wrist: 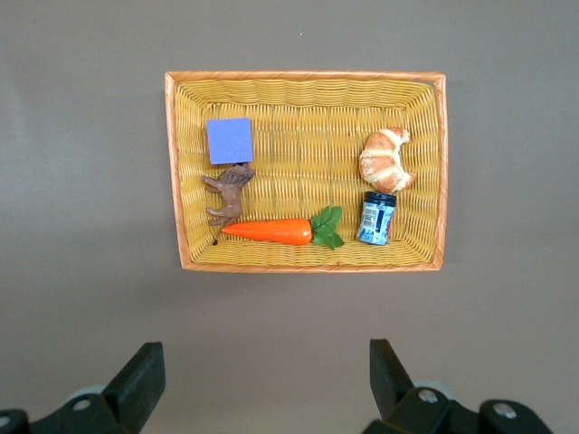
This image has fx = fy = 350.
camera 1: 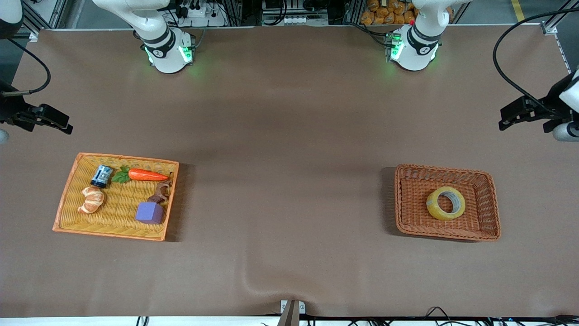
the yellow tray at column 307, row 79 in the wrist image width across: 396 mm
